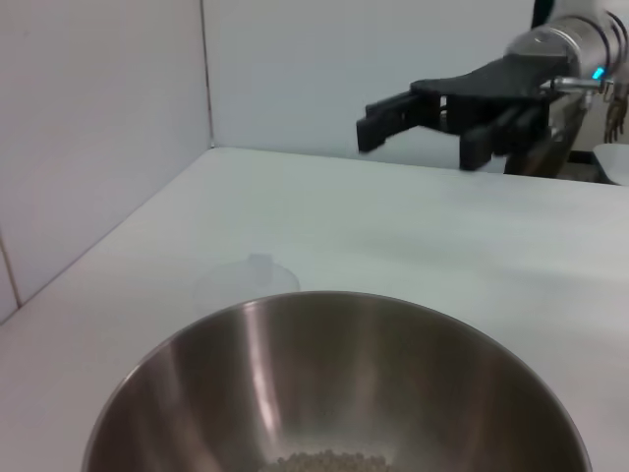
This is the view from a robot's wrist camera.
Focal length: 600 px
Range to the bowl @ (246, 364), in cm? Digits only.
36.2
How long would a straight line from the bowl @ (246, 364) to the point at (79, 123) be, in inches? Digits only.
12.4
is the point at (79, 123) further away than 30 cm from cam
Yes.
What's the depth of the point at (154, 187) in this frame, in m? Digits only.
0.707
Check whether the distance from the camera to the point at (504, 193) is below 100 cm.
Yes.
